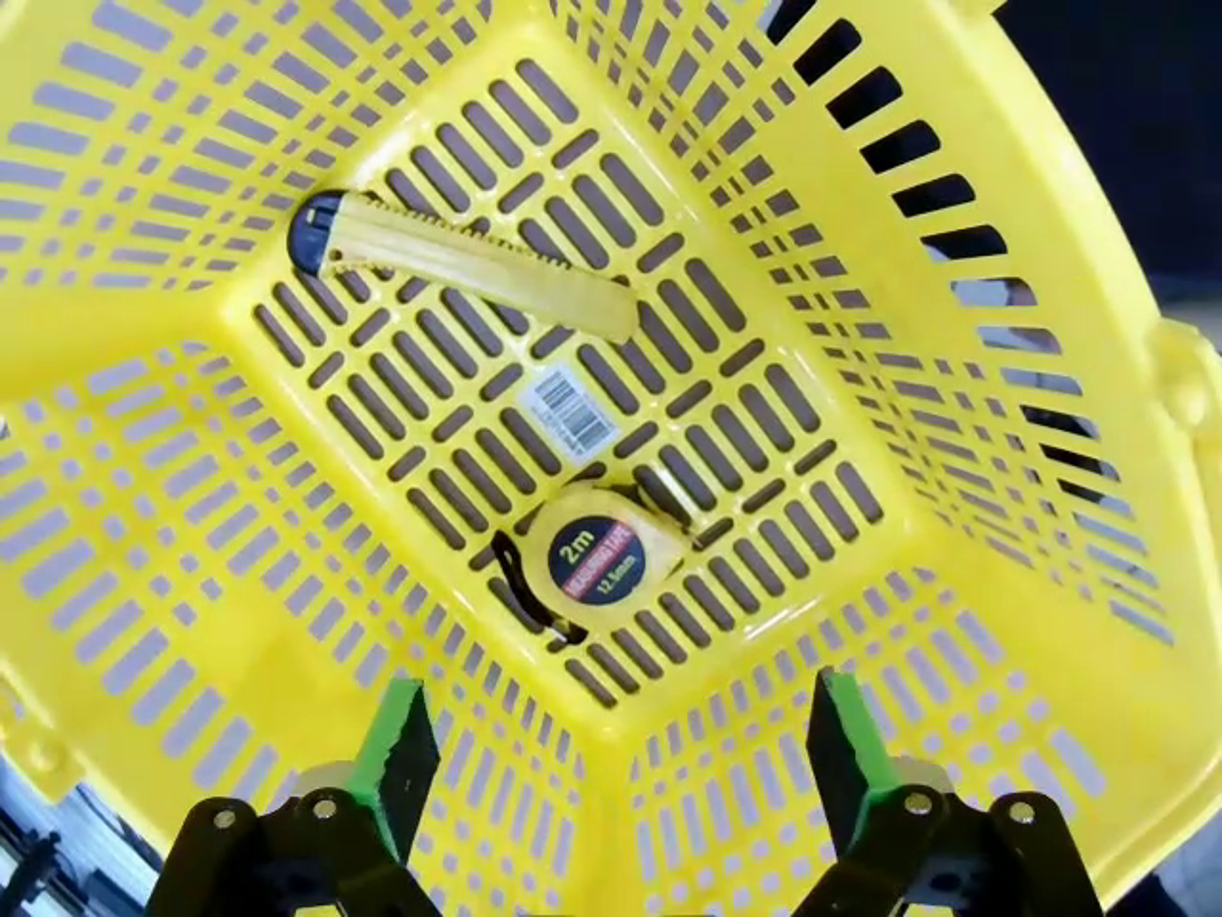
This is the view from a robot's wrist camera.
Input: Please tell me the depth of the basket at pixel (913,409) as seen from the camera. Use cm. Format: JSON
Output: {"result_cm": 21.8}
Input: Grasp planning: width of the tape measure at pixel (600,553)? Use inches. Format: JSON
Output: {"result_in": 2.3}
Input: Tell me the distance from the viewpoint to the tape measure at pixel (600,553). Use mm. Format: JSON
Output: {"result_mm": 278}
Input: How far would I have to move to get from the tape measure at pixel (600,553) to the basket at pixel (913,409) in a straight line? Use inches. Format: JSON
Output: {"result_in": 5.3}
